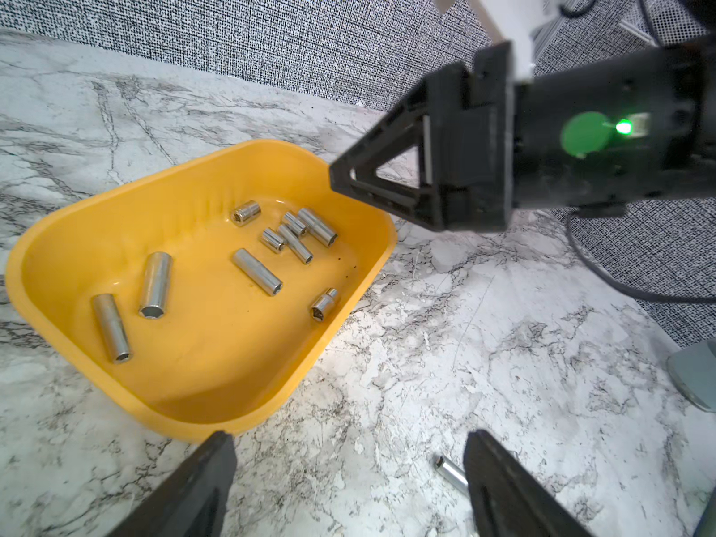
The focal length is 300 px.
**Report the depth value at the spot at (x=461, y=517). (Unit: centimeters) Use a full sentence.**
The spot at (x=461, y=517) appears at a camera distance of 21.0 cm.

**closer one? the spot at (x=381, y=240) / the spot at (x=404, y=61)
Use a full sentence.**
From the camera's viewpoint, the closer of the spot at (x=381, y=240) and the spot at (x=404, y=61) is the spot at (x=381, y=240).

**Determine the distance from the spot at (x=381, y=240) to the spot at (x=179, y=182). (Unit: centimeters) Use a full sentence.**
The spot at (x=179, y=182) lies at a distance from the spot at (x=381, y=240) of about 16.7 cm.

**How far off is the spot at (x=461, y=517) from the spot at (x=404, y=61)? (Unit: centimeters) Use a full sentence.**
Going straight from the spot at (x=404, y=61) to the spot at (x=461, y=517) covers 64.7 cm.

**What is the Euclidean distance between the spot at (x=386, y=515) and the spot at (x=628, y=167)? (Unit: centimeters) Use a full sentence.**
A straight line from the spot at (x=386, y=515) to the spot at (x=628, y=167) would be 21.7 cm long.

